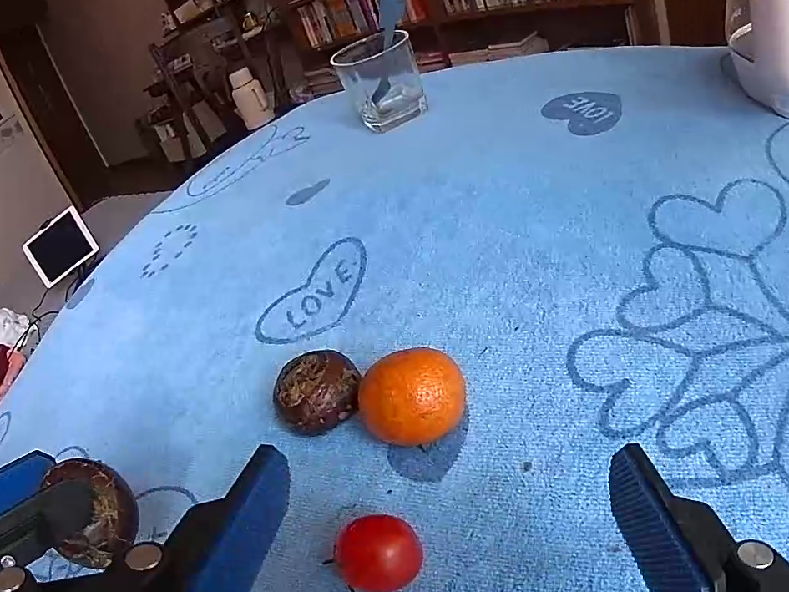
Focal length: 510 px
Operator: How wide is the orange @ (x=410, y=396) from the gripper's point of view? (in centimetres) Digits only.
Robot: 3.9
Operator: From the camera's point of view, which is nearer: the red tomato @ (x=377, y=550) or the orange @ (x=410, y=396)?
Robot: red tomato
